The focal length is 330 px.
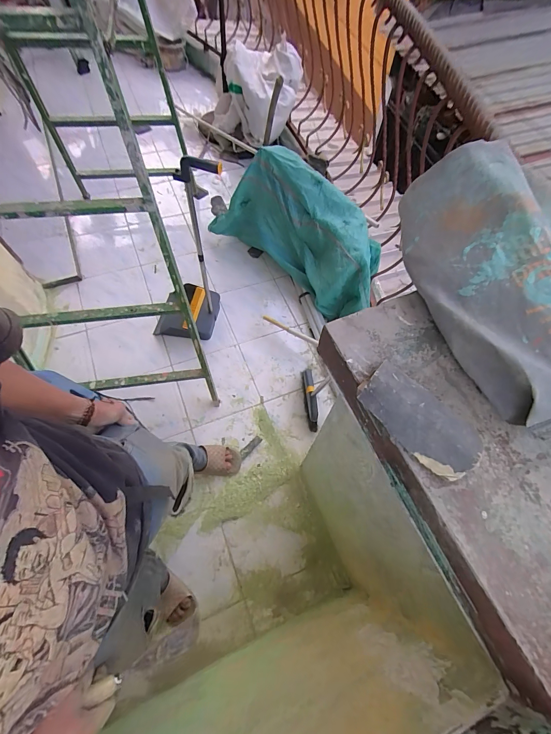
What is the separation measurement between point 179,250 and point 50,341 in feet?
2.525

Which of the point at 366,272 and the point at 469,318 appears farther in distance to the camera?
the point at 366,272

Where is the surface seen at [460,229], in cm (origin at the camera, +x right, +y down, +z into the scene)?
(24.9, -18.6, 44.3)

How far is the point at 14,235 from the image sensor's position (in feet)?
5.539

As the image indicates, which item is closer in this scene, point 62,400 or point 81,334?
point 62,400

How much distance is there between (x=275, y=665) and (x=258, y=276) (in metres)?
1.495

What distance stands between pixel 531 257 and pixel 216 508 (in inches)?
43.95

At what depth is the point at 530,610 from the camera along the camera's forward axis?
0.310 m

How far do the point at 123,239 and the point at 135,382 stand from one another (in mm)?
1138

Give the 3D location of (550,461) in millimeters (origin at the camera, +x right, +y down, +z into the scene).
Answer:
(316, 109, 378)

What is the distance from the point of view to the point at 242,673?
2.778 ft

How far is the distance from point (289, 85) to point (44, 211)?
2.212m

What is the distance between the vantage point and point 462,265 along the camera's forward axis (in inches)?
16.88

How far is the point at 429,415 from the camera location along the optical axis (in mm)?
375

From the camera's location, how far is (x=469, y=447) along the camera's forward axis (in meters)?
0.361

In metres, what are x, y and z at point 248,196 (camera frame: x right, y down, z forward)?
(-0.133, -0.830, 1.603)

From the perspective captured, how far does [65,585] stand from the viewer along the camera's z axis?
0.272 meters

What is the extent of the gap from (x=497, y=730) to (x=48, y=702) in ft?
1.329

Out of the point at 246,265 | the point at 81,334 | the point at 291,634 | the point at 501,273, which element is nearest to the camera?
the point at 501,273

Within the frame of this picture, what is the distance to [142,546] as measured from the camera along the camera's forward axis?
1.542ft

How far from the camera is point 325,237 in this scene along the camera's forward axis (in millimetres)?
1455

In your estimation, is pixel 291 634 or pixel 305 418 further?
pixel 305 418

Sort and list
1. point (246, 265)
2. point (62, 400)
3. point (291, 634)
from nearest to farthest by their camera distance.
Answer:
point (62, 400) → point (291, 634) → point (246, 265)
